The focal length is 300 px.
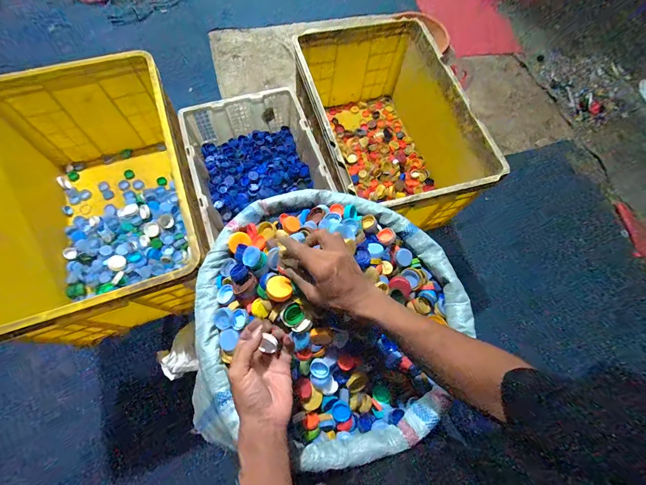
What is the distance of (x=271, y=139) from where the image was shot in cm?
100.1

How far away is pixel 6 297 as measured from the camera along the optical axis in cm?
71.1

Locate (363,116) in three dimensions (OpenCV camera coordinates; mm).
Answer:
(158, -498, 1190)

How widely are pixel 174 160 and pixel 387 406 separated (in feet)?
2.059

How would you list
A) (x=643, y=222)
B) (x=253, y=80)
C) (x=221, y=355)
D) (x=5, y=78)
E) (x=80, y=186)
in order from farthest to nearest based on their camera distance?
(x=253, y=80)
(x=80, y=186)
(x=5, y=78)
(x=643, y=222)
(x=221, y=355)

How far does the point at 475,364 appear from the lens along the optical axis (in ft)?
1.238

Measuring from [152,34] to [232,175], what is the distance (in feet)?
6.010

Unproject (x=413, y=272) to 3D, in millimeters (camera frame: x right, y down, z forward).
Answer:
(159, 52, 540)

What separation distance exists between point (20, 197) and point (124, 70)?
0.431 m

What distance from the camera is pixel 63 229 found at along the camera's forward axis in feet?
2.791

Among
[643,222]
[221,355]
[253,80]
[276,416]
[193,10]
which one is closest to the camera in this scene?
[276,416]

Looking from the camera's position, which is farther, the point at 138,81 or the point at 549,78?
the point at 549,78

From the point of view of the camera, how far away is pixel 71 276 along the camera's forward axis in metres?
0.790

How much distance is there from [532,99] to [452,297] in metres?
1.771

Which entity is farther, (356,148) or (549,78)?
(549,78)

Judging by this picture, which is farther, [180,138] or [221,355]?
[180,138]

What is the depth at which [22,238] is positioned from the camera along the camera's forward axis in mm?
768

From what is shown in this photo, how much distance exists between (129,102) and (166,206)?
30.7 centimetres

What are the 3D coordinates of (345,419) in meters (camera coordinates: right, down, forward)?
(0.036, 0.287, 0.497)

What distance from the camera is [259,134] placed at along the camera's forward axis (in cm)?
101.4

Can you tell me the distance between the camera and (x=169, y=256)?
82.5cm

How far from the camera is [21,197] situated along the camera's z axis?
775mm

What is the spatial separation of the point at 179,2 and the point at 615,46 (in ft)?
8.797
